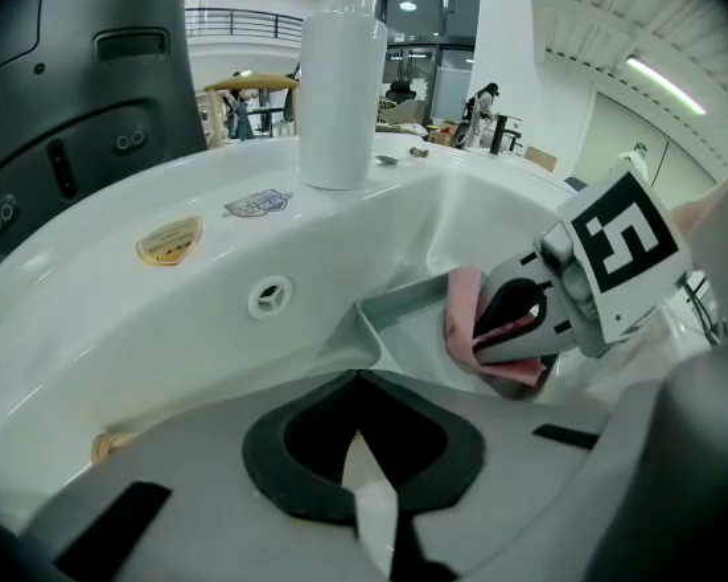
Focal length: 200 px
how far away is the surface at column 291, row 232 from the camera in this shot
About 3.7 inches from the camera.
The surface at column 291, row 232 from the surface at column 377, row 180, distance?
Looks like 3.7 inches.
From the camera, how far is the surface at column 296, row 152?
That's 5.7 inches.
